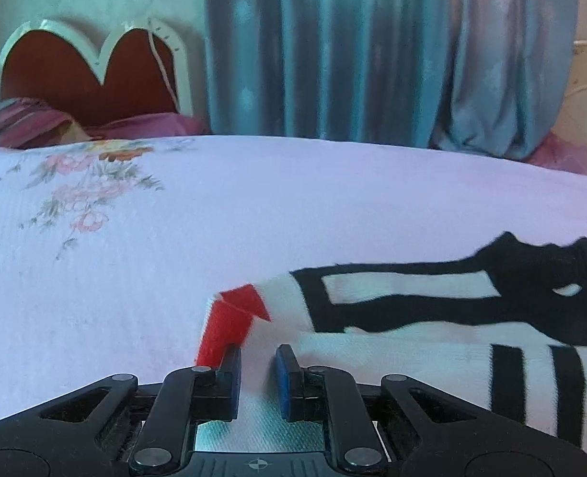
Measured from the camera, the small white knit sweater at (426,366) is 0.146 meters away.
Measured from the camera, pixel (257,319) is 0.149 meters away.
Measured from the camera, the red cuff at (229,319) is 0.141 meters away.
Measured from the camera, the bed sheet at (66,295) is 0.187 meters away.
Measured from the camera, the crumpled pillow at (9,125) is 0.891 meters away.
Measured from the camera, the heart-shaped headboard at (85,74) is 1.248 meters away.
